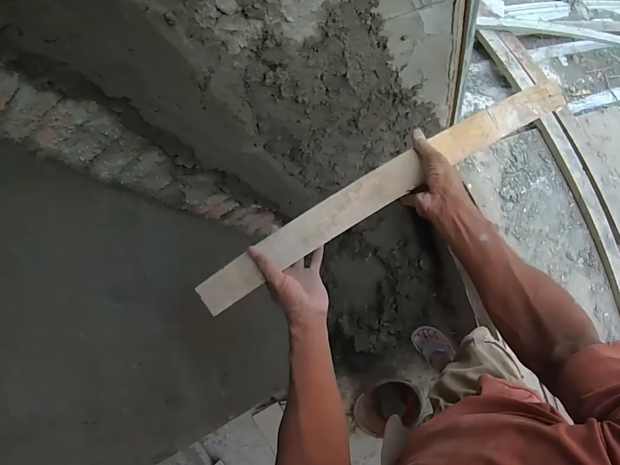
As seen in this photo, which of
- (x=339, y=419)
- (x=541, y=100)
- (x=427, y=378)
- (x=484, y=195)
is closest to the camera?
(x=339, y=419)

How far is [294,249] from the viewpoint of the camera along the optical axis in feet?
1.750

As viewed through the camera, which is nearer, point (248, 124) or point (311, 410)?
point (311, 410)

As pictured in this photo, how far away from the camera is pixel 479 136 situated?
515mm

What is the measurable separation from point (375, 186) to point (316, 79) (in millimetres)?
233

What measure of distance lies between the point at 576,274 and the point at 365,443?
0.986 metres

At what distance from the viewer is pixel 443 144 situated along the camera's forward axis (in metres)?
0.516

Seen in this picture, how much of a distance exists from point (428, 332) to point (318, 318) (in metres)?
0.881

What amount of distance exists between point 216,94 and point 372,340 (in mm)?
1028

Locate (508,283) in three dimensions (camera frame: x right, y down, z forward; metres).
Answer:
(0.231, 0.053, 0.377)

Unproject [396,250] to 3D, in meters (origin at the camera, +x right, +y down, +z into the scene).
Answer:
(0.316, 0.064, 1.318)

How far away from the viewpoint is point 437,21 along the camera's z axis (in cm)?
53.3

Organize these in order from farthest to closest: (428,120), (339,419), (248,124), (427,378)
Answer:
(427,378) → (428,120) → (248,124) → (339,419)

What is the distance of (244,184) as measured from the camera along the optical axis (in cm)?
83.6

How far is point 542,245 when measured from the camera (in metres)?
0.906

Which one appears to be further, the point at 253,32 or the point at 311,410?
the point at 253,32

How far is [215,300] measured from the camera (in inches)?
21.23

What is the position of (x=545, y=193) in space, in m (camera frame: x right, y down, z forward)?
(0.711, -0.146, 0.946)

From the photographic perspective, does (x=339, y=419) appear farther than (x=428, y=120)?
No

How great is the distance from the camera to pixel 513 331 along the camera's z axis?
1.200 ft

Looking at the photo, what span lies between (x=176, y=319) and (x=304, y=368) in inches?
12.48

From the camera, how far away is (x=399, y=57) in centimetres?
61.3

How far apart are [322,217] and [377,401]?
980 millimetres
